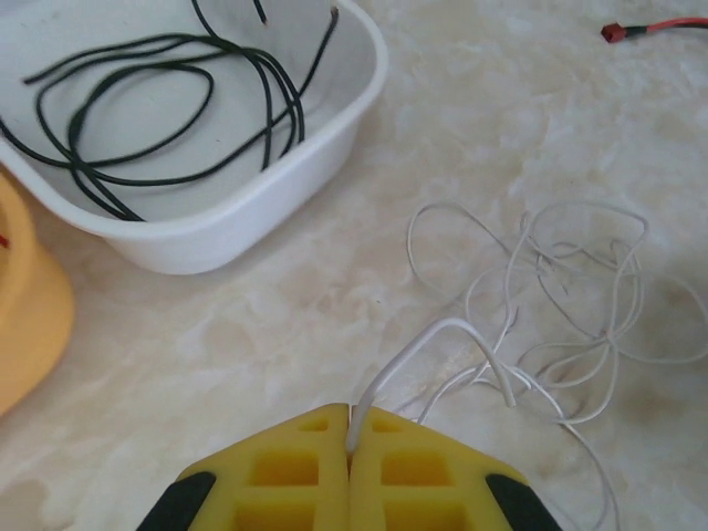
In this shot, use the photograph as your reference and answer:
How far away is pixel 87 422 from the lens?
18.0cm

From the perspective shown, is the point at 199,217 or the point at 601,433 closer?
the point at 199,217

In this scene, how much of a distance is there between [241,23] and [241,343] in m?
0.195

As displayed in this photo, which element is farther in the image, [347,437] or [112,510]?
[112,510]

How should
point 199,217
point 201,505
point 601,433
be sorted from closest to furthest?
point 201,505 < point 199,217 < point 601,433

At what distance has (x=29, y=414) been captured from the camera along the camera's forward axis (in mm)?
179

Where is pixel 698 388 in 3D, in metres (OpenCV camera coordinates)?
(0.175, 0.059, 0.214)

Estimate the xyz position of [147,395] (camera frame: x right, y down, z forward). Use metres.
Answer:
(-0.086, 0.054, 0.186)

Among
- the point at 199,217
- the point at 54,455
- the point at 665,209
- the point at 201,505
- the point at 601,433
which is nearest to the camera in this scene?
the point at 201,505

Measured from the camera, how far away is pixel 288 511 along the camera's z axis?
0.060 metres

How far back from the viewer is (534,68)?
301 millimetres

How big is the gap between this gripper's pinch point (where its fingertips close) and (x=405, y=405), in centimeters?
10.9

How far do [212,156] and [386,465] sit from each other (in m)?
0.208

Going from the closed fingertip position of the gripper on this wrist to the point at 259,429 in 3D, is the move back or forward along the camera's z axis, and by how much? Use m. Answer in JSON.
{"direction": "forward", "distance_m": 0.092}

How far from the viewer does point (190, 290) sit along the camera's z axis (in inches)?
8.19

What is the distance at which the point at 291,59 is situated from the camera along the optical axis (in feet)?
0.824

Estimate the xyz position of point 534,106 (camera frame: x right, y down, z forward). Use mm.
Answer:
(124, -107, 285)

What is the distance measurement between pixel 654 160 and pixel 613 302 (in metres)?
0.113

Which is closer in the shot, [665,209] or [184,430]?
[184,430]

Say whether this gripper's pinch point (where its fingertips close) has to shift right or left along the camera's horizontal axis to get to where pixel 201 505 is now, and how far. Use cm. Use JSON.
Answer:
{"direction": "left", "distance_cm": 2.0}

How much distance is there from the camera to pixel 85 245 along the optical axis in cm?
21.2

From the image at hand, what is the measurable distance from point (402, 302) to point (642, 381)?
0.409 feet

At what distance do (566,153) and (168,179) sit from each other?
9.27 inches

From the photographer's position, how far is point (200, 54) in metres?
0.265

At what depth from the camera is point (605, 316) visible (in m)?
0.226

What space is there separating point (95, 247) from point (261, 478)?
0.184m

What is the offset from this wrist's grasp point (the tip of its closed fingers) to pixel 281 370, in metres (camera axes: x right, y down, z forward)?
(-0.030, 0.011, 0.103)
